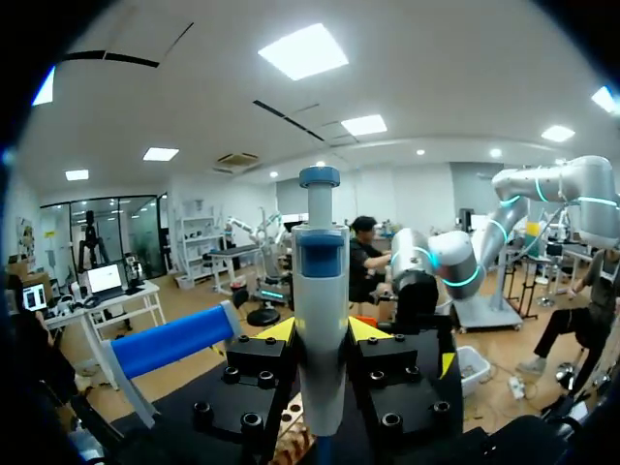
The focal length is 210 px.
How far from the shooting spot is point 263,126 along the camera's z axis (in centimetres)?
259.6

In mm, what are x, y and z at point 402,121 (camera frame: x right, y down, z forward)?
(1275, -1877, 2609)

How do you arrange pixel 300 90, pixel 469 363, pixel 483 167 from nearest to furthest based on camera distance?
1. pixel 469 363
2. pixel 300 90
3. pixel 483 167

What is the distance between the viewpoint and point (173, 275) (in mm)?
4289

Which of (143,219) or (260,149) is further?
(143,219)

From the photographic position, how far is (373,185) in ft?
16.601

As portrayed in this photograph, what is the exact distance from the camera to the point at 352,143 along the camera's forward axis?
3.637 metres

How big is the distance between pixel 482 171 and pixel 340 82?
4495mm

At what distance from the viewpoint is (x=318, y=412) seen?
0.084 metres

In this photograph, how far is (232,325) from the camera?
0.374m

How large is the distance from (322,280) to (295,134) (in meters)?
3.503

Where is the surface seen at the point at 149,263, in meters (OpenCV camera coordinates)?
(-4.668, 0.558, 4.190)

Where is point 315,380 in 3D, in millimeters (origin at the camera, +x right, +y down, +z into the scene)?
(-2, 67, 84)

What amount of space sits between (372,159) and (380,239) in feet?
6.604

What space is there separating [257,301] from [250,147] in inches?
106.54

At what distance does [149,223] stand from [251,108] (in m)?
4.595

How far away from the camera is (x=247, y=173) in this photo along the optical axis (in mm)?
4753

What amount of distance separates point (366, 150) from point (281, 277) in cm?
298.4

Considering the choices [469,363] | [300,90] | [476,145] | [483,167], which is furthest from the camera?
[483,167]

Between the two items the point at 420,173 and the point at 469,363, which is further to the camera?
the point at 420,173

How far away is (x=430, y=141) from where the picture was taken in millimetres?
3118

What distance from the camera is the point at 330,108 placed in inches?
90.42
